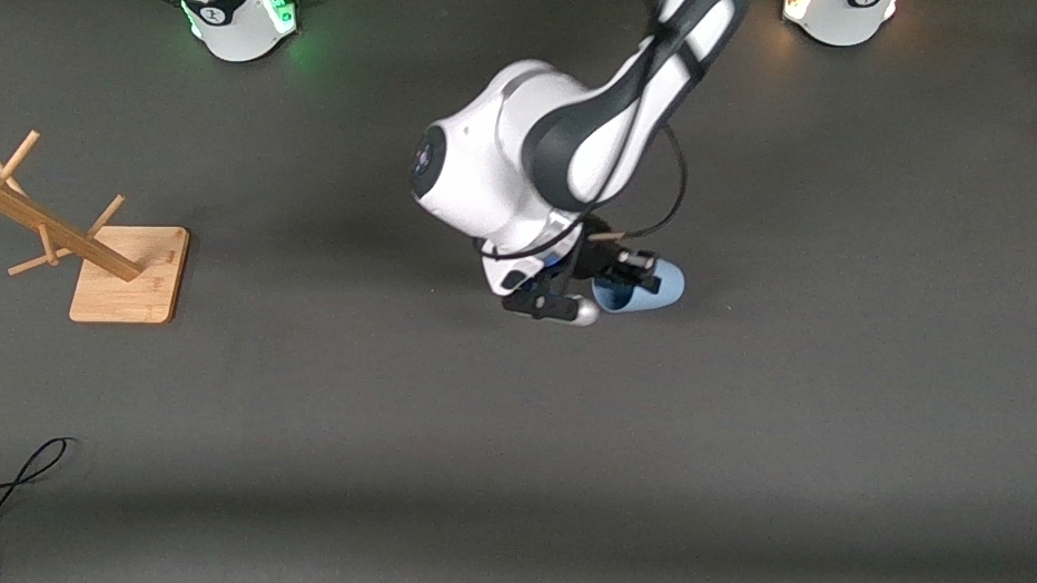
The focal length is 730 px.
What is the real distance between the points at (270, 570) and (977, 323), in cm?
105.0
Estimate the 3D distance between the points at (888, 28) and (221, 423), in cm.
123.8
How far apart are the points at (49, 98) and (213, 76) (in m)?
0.287
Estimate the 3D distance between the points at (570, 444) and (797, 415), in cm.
32.0
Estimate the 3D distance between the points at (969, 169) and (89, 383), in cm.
138.1
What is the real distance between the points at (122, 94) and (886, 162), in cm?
128.1
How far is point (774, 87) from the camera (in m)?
1.203
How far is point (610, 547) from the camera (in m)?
0.970
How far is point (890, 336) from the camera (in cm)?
104.9
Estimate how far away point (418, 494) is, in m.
1.003
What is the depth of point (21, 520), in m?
1.010
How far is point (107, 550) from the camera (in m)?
0.989
